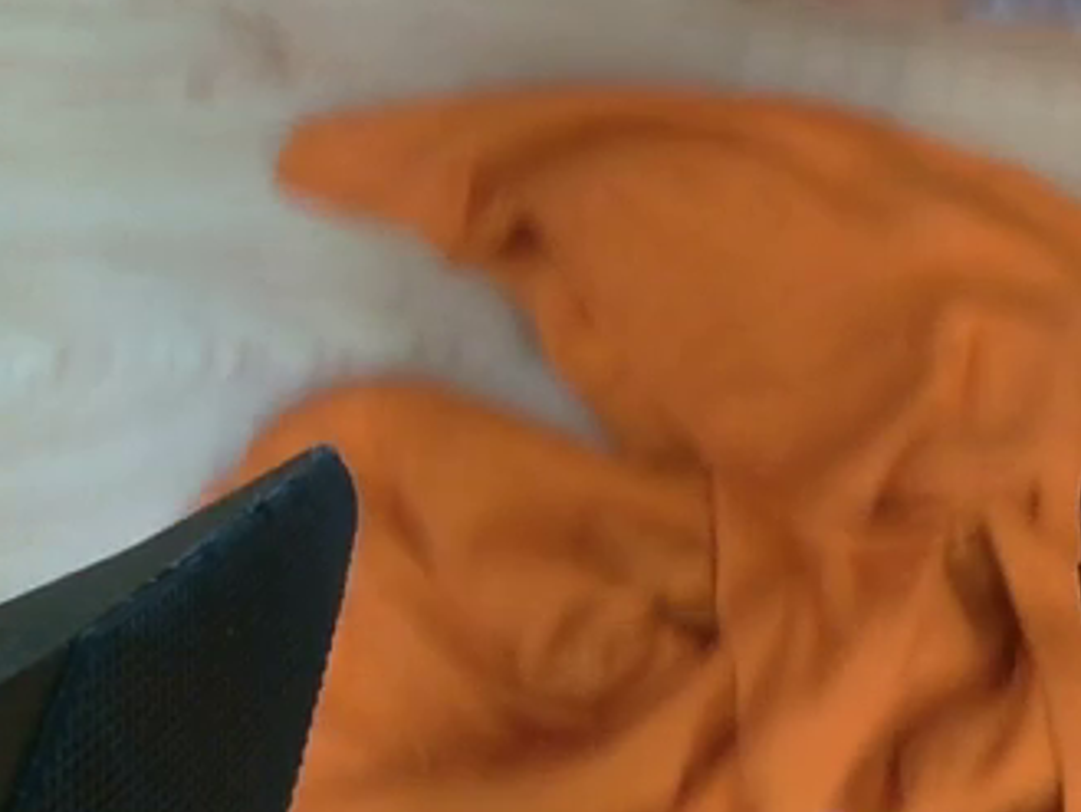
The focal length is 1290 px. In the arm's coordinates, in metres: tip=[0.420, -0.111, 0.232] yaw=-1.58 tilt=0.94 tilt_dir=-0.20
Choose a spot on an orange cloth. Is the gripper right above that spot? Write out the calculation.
Orange cloth: pixel (740, 622)
Going straight down, the gripper lands at: (527, 431)
Offset right in the picture ≈ 0.056 m
Offset up in the picture ≈ -0.051 m
Picture right, in the arm's axes = (cos(yaw), sin(yaw)) = (cos(-1.58), sin(-1.58)) = (-0.009, -1.000)
Picture up, in the arm's axes = (-sin(yaw), cos(yaw)) = (1.000, -0.009)
Move = offset right · picture right + offset up · picture up = 0.056 · (-0.009, -1.000) + (-0.051) · (1.000, -0.009) = (-0.052, -0.056) m
Goal = tip + move = (0.420, -0.111) + (-0.052, -0.056) = (0.368, -0.167) m
Distance to move = √((-0.052)² + (-0.056)²) = 0.076 m
Lined up (within 0.02 m)? 0.076 ≥ 0.02, so no
